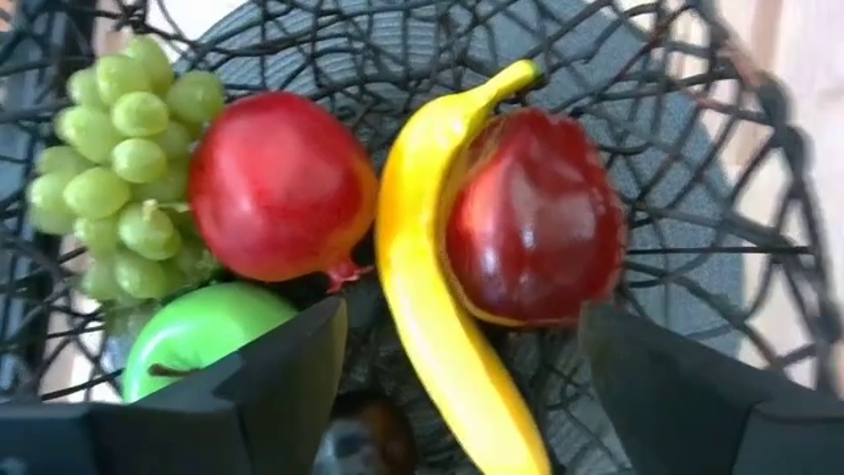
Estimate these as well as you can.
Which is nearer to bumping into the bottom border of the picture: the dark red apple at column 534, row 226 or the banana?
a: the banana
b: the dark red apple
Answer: a
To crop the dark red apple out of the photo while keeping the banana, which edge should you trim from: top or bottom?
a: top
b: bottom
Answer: a
